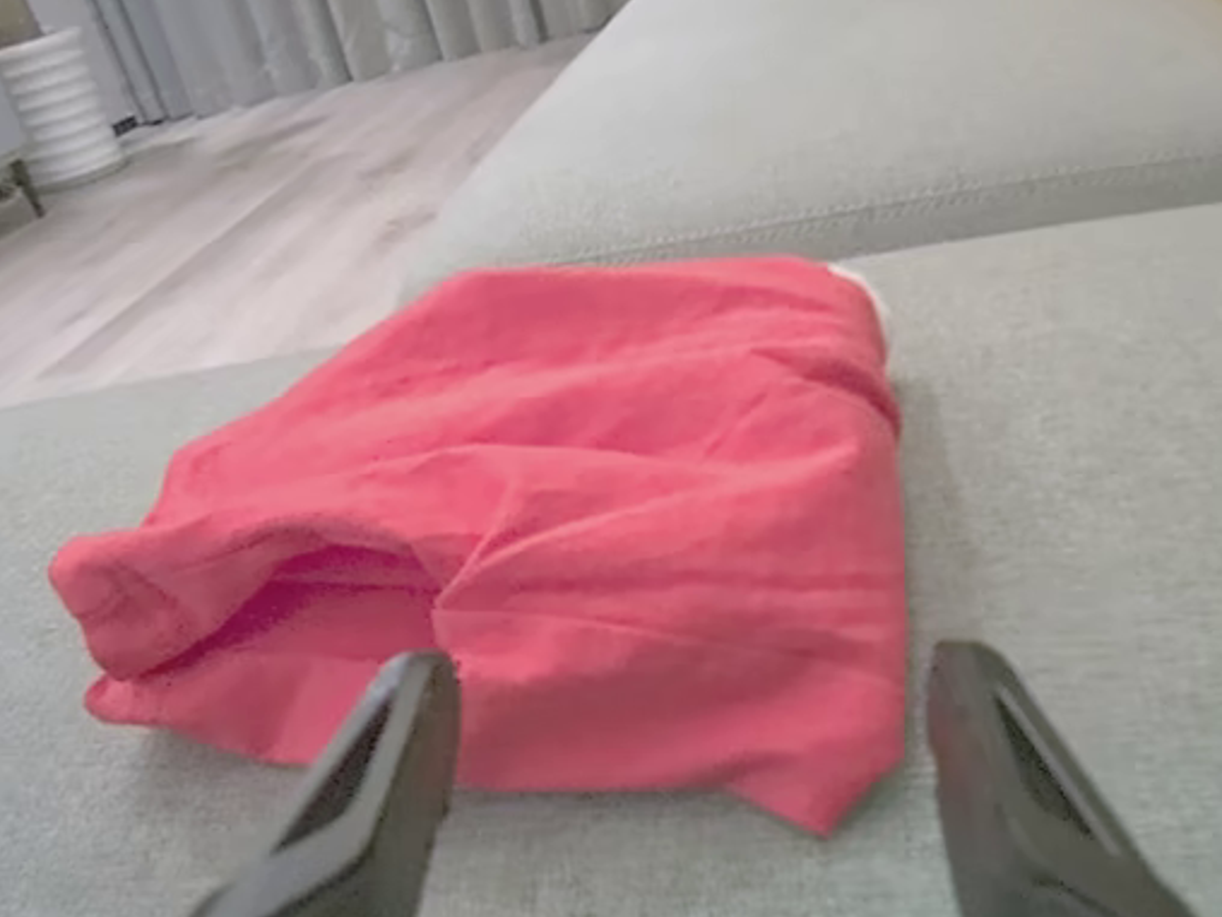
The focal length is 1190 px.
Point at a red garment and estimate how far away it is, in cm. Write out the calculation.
Position in the image: (561, 489)
Edges: (66, 546), (900, 546)
Apparent span = 900 - 66 = 834 px
Physical span ~ 15.8 cm
Distance from the camera = focal length * physical span / apparent span = 1190 * 15.8 / 834 = 22.5 cm
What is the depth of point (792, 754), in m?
0.197
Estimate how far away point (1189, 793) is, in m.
0.192
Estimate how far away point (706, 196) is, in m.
0.654
